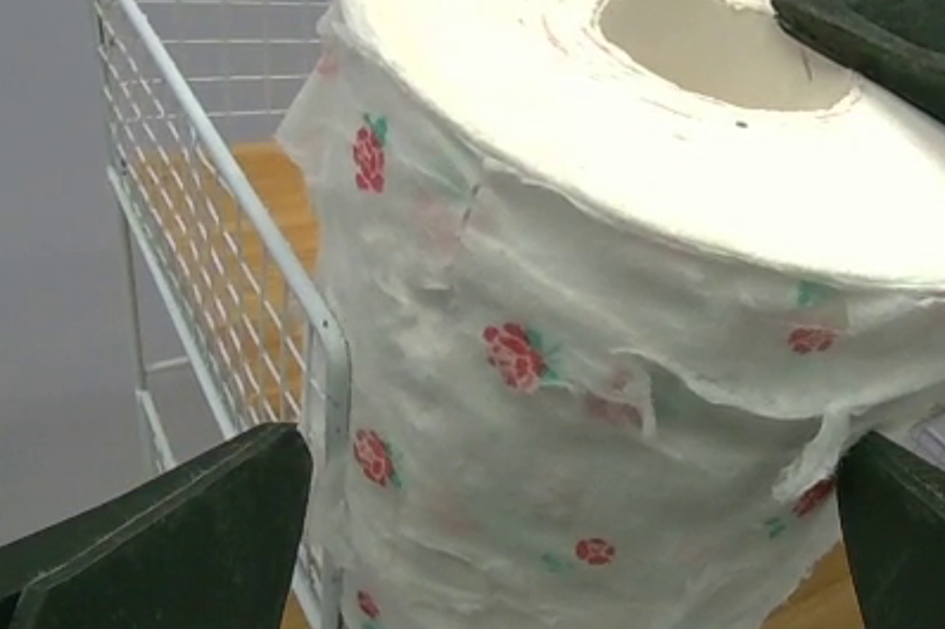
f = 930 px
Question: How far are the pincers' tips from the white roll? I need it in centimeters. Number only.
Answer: 5.6

